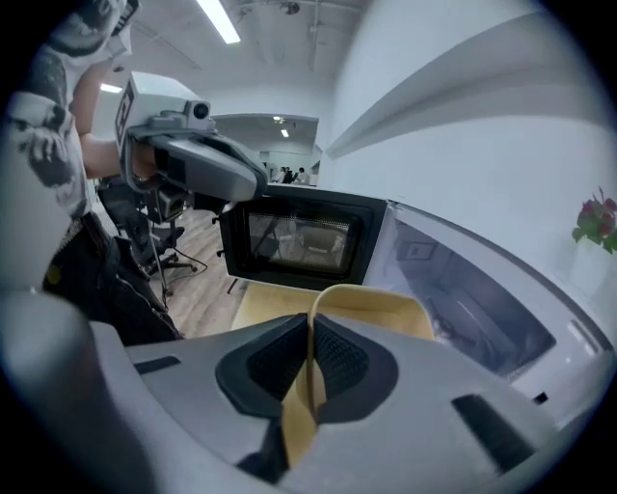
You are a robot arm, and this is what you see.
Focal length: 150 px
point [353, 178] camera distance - 144.7cm.
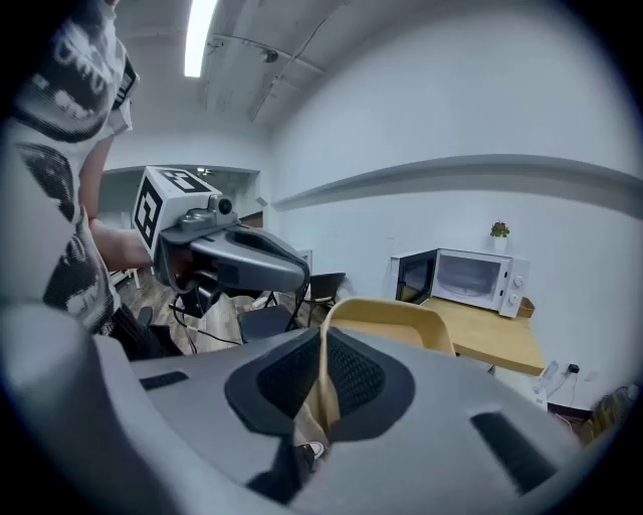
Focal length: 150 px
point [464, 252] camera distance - 52.7cm.
